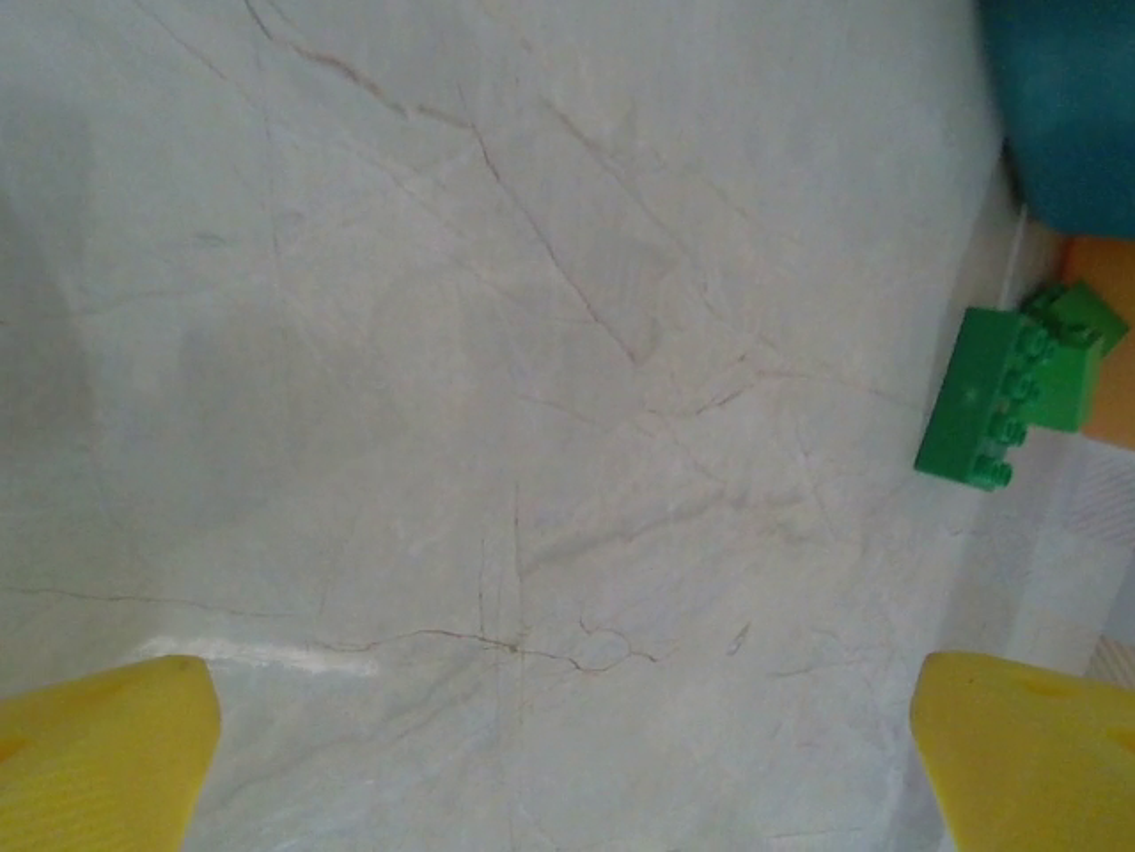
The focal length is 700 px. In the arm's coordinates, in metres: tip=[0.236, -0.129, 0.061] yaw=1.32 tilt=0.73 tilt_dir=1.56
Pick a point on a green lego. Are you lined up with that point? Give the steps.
Green lego: at (1001, 393)
Where the gripper would land if lowered straight down: (394, 568)
Offset right in the image ≈ 0.222 m
Offset up in the image ≈ 0.000 m
Image right, in the arm's axes = (cos(yaw), sin(yaw)) = (cos(1.32), sin(1.32)) = (0.248, 0.969)
Image up, in the arm's axes = (-sin(yaw), cos(yaw)) = (-0.969, 0.248)
Move = offset right × image right + offset up × image up = 0.222 × (0.248, 0.969) + 0.000 × (-0.969, 0.248) = (0.055, 0.215) m
Goal = tip + move = (0.236, -0.129) + (0.055, 0.215) = (0.291, 0.086) m
Length of the move = √(0.055² + 0.215²) = 0.222 m
Lined up (within 0.02 m)? 0.222 ≥ 0.02, so no
